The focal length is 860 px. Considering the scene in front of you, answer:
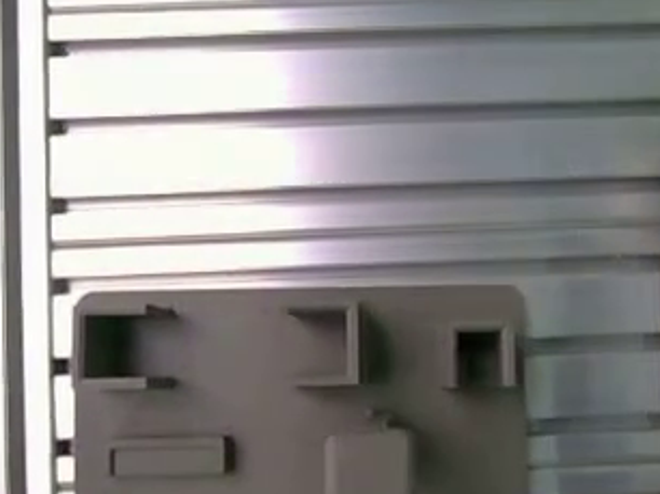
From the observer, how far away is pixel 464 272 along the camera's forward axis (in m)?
0.424

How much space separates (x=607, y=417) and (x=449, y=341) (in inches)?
3.95

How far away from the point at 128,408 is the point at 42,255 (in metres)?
0.088

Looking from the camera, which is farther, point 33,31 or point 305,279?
point 33,31

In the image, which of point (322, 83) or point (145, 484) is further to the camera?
point (322, 83)

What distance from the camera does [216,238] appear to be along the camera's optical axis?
43.9 cm

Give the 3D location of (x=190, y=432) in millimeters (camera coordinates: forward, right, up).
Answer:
(419, -67, -90)

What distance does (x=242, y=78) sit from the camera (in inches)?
17.63

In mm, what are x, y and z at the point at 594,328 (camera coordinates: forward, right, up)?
(413, 132, -41)

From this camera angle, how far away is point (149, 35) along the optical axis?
1.497ft

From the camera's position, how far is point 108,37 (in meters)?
0.458

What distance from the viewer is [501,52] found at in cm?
43.6

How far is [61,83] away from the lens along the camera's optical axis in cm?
45.7

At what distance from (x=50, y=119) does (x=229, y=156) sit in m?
0.093

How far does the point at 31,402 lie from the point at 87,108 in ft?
0.488

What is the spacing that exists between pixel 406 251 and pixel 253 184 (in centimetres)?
8.3

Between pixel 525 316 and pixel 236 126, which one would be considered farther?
pixel 236 126

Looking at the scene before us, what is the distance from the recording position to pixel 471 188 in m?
0.429

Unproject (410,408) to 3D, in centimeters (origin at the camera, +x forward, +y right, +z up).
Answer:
(41.0, 3.9, -7.9)

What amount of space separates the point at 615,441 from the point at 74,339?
259 mm

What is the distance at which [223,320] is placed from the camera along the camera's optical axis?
425 mm
